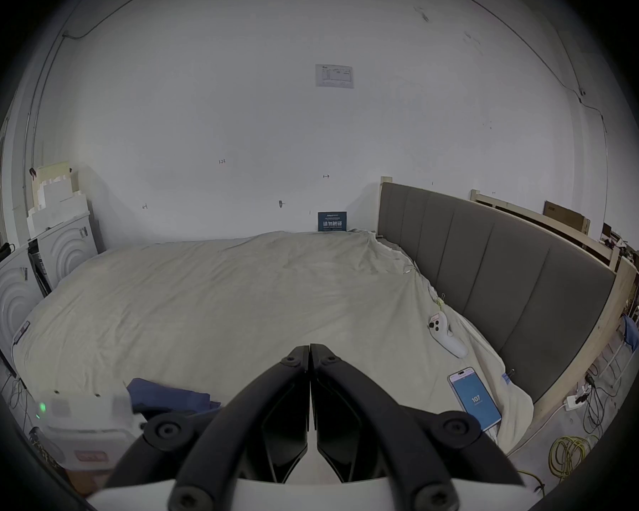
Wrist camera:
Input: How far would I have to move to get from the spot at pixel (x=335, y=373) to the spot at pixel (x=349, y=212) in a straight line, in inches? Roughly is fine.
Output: 48 in
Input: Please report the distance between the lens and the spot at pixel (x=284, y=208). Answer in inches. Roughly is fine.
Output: 46 in, roughly.
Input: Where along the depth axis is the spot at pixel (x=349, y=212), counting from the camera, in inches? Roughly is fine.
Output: About 49 in from the camera.
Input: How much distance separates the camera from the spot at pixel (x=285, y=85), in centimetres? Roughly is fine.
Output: Approximately 88 cm.
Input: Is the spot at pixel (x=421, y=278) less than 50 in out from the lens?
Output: Yes
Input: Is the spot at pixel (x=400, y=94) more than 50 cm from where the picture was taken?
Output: Yes
